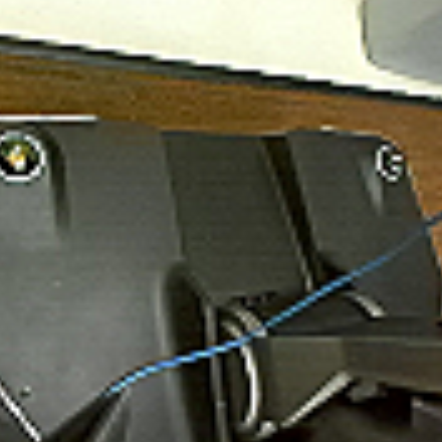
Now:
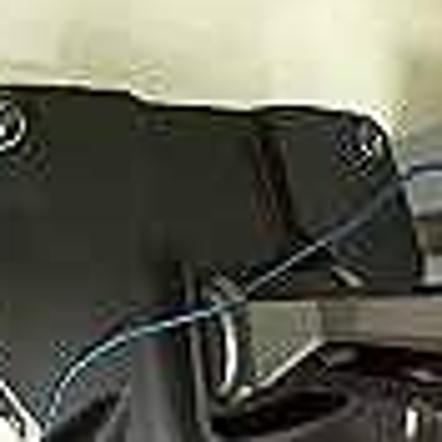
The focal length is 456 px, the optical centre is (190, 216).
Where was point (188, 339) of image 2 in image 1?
[208, 373]
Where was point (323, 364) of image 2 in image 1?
[348, 400]
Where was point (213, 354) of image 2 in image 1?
[234, 389]
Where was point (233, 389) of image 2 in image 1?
[257, 427]
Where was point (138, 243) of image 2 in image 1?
[157, 274]
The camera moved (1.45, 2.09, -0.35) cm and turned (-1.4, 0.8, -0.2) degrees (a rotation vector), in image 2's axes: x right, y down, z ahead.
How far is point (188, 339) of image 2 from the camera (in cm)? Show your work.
Match in image 1: (208, 373)
Lens distortion: small
Corrected for the turn = (208, 373) rotated by (1.4, -0.8, 0.2) degrees = (201, 361)
Disparity in y = 361 - 339 = 22 px
Pixels from centre = 361 - 216 = 145 px
Depth = (focal length * move down - pixels from centre * move ahead) / disparity = (456 * 2.09 - 145 * (-0.35)) / 22 = (953.04 - (-50.75)) / 22 = 1003.79 / 22 = 45.6 cm
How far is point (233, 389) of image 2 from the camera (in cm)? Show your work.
Match in image 1: (257, 427)
Lens distortion: small
Corrected for the turn = (257, 427) rotated by (1.4, -0.8, 0.2) degrees = (249, 413)
Disparity in y = 413 - 389 = 24 px
Pixels from centre = 413 - 216 = 197 px
Depth = (focal length * move down - pixels from centre * move ahead) / disparity = (456 * 2.09 - 197 * (-0.35)) / 24 = (953.04 - (-68.95)) / 24 = 1021.99 / 24 = 42.6 cm
